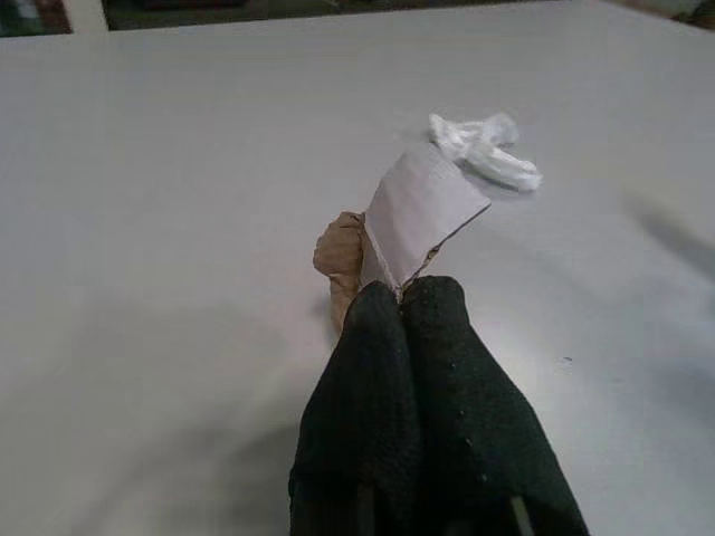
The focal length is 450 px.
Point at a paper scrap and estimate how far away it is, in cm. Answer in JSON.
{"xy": [420, 212], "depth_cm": 10.6}
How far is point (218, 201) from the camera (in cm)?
28.3
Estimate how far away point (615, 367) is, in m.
0.22
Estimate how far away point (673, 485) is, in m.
0.18
